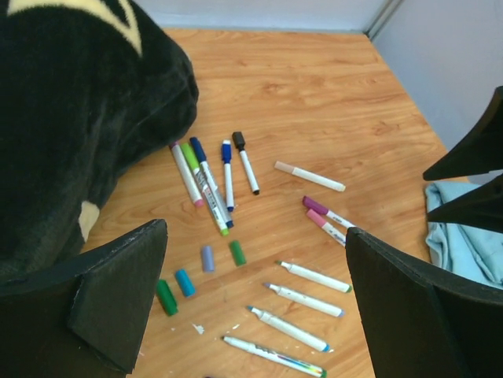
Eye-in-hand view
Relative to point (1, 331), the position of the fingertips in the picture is higher.
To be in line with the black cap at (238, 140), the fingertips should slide 3.2 cm left.
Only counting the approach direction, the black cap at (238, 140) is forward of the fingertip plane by 27.3 cm.
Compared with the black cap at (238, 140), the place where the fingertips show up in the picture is lower.
